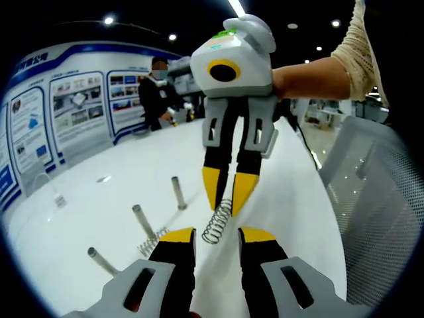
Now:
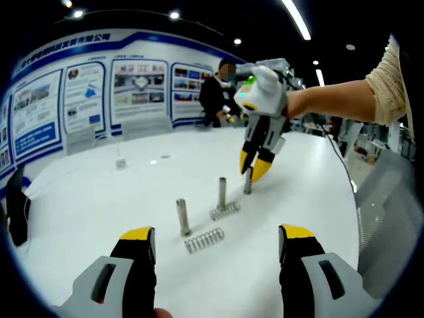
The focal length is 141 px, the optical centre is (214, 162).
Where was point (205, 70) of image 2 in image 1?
[141, 72]
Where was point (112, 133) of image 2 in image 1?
[60, 161]
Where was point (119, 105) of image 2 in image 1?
[61, 130]
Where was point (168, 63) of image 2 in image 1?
[103, 72]
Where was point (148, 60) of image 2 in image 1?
[83, 74]
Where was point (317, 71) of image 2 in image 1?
hidden
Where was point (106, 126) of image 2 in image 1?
[54, 155]
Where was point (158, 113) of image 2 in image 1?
[99, 129]
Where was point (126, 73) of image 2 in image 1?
[63, 93]
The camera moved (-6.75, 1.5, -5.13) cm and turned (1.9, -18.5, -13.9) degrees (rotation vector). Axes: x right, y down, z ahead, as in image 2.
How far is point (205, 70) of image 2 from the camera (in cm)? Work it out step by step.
In image 1: (141, 72)
Lens distortion: too large to triangulate
Estimated depth ≈ 234.8 cm
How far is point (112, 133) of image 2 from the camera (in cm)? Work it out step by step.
In image 1: (60, 161)
Lens distortion: too large to triangulate
Estimated depth ≈ 159.3 cm
